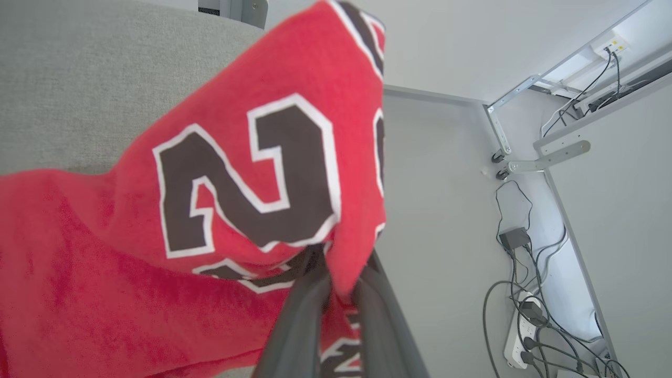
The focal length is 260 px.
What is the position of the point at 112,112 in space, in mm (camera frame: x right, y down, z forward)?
(-185, -62, 212)

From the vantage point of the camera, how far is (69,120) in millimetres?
195

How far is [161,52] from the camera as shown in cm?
25.8

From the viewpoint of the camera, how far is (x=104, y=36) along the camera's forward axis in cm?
23.9

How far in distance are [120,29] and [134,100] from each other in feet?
0.310

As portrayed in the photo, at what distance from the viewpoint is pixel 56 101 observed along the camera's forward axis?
0.643 feet

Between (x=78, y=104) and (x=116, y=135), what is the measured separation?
0.040m

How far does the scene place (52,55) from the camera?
0.689ft

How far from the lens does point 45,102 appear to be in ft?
0.631

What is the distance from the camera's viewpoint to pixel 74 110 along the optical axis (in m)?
0.199

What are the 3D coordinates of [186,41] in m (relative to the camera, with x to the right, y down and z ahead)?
(-0.156, -0.153, 0.269)

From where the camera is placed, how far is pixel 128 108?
21.9cm

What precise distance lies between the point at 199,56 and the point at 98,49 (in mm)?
86

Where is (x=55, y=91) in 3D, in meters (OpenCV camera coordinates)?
(-0.224, -0.077, 0.199)

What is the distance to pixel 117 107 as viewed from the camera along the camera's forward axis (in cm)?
21.5

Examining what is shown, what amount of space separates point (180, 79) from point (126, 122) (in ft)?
0.220

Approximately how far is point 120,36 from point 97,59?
0.038m
